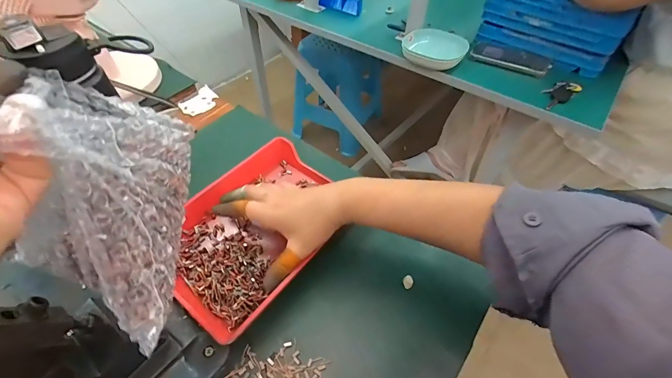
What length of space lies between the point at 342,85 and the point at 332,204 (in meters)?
1.236

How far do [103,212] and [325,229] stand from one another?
204 mm

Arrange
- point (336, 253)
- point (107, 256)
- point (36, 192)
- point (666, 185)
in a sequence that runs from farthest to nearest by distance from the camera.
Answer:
point (666, 185), point (336, 253), point (107, 256), point (36, 192)

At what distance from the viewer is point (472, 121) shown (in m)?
1.070

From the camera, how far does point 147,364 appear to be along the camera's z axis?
0.283 meters

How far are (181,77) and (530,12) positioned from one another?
738 millimetres

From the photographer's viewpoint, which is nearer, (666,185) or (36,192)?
(36,192)

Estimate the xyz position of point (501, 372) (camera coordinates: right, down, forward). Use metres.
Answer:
(0.475, 0.526, 0.913)

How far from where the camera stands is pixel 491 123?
40.67 inches

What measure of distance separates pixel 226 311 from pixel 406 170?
31.32 inches

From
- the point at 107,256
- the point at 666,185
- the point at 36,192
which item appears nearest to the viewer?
the point at 36,192

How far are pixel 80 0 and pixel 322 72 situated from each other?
3.539 feet

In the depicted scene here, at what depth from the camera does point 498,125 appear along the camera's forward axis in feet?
3.345

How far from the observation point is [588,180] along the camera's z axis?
0.935 metres

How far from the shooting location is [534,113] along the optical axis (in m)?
0.609

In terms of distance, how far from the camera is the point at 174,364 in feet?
0.948

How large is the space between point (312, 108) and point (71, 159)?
1.441m

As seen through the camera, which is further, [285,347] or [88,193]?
[285,347]

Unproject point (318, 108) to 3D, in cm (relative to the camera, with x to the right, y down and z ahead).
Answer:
(-8.3, -38.5, 153.0)

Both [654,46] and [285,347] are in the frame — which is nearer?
[285,347]

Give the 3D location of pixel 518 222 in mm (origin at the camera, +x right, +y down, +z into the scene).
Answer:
(150, 28, 262)

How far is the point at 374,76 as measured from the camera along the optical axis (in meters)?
1.587

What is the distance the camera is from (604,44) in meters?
0.604
